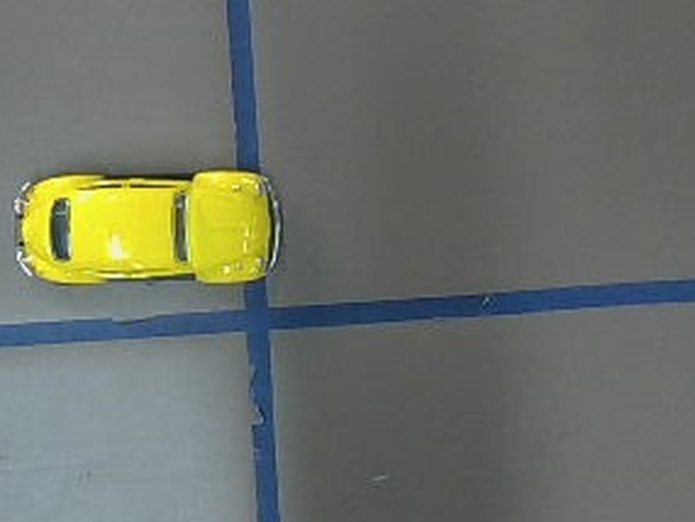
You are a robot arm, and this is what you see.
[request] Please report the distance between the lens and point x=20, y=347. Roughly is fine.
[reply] 19 inches
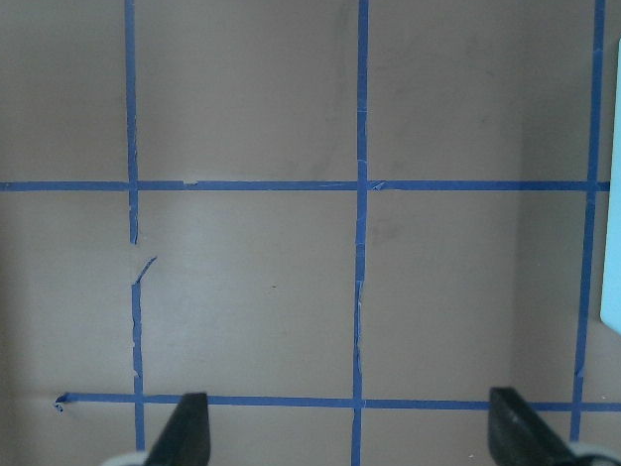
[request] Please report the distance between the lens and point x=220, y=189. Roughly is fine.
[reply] 20 inches
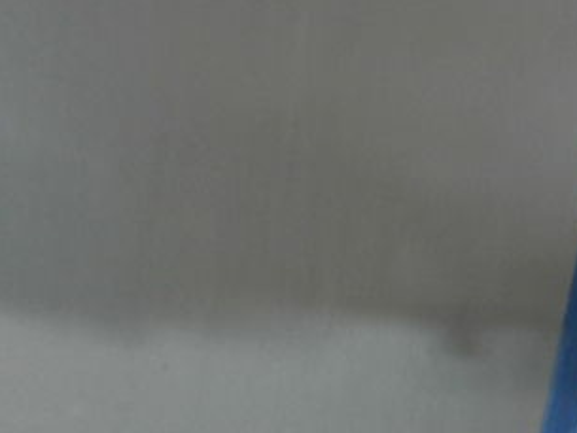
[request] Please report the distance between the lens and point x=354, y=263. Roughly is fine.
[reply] 9 inches
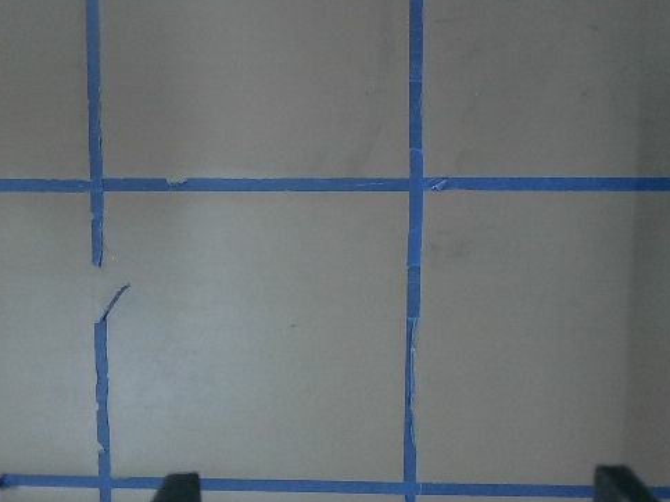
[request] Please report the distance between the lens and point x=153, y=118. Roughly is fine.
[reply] 20 inches
